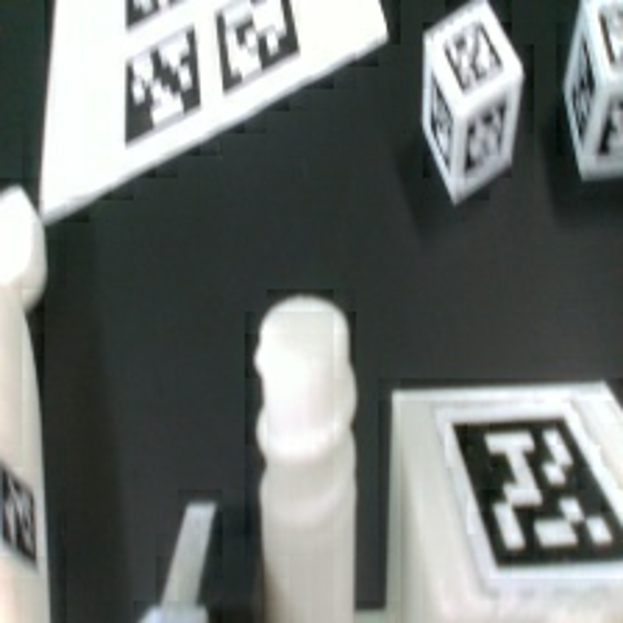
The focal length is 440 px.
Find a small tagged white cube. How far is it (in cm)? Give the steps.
Position in the image: (468, 101)
Edge pixels: (424, 102), (518, 102)
Size in pixels = 518 - 424 = 94 px
Physical size ~ 4.0 cm
Depth = focal length * physical size / size in pixels = 440 * 4.0 / 94 = 18.7 cm
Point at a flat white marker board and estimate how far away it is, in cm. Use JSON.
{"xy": [196, 70], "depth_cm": 26.2}
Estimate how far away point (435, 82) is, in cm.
19.7
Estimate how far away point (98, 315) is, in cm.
22.2
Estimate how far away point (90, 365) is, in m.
0.214
